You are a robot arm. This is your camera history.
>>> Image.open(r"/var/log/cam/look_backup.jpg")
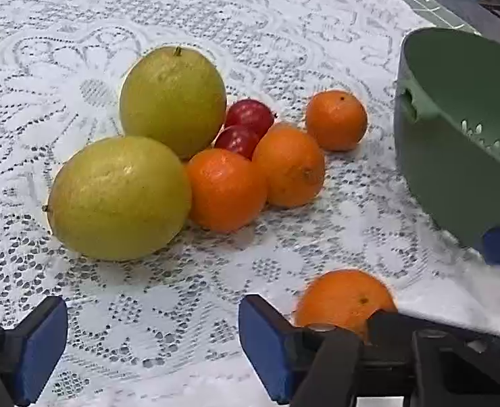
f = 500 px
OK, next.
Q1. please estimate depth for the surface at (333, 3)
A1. The distance between the camera and the surface at (333, 3) comes out to 564 mm.

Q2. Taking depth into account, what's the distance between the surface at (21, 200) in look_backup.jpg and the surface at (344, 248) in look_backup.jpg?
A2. The surface at (21, 200) in look_backup.jpg and the surface at (344, 248) in look_backup.jpg sit about 185 mm from each other.

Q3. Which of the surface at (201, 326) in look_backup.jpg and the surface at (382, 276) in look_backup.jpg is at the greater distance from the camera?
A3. Between the surface at (201, 326) in look_backup.jpg and the surface at (382, 276) in look_backup.jpg, the greater distance from the camera belongs to the surface at (382, 276) in look_backup.jpg.

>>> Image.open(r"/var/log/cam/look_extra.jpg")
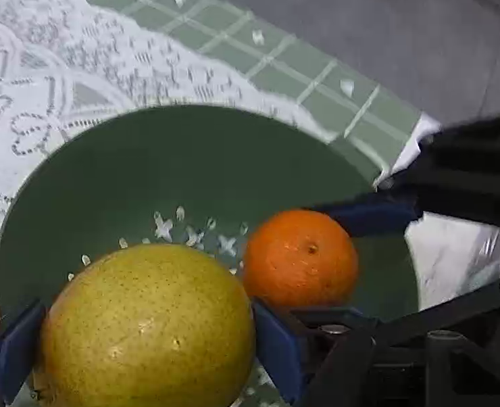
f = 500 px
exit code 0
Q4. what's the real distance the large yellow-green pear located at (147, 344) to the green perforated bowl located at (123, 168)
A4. A string stretched from the large yellow-green pear located at (147, 344) to the green perforated bowl located at (123, 168) would measure 170 mm.

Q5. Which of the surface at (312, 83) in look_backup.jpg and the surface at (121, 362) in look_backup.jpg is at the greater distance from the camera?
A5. When the surface at (312, 83) in look_backup.jpg and the surface at (121, 362) in look_backup.jpg are compared by camera distance, the farther is the surface at (312, 83) in look_backup.jpg.

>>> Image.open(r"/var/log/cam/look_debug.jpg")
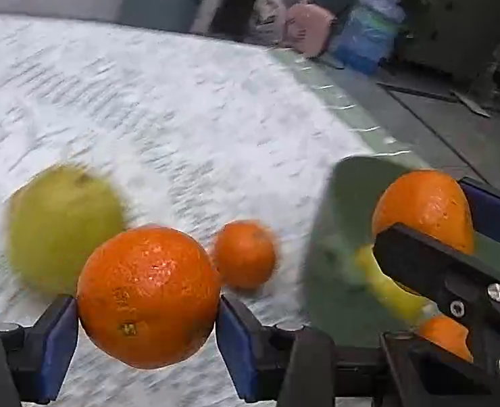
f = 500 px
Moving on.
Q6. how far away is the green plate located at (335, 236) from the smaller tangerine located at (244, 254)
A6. The actual distance between the smaller tangerine located at (244, 254) and the green plate located at (335, 236) is close to 66 mm.

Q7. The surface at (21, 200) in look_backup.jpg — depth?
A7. The distance between the camera and the surface at (21, 200) in look_backup.jpg comes out to 262 mm.

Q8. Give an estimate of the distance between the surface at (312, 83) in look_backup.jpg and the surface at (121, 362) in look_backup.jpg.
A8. The segment joining the surface at (312, 83) in look_backup.jpg and the surface at (121, 362) in look_backup.jpg has a length of 283 mm.

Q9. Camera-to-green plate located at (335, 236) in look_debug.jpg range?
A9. The green plate located at (335, 236) in look_debug.jpg has a depth from the camera of 260 mm.

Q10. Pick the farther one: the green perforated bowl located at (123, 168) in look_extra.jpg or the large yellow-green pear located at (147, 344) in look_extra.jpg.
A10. Of the pair the green perforated bowl located at (123, 168) in look_extra.jpg and the large yellow-green pear located at (147, 344) in look_extra.jpg, the one farther out is the green perforated bowl.

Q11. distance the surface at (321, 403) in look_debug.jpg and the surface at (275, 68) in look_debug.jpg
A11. Measured in 3D, the distance from the surface at (321, 403) in look_debug.jpg to the surface at (275, 68) in look_debug.jpg is 629 mm.

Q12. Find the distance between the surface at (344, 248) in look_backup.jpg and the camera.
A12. The surface at (344, 248) in look_backup.jpg has a depth from the camera of 287 mm.

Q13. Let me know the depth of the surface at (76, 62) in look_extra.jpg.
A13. The surface at (76, 62) in look_extra.jpg has a depth from the camera of 401 mm.

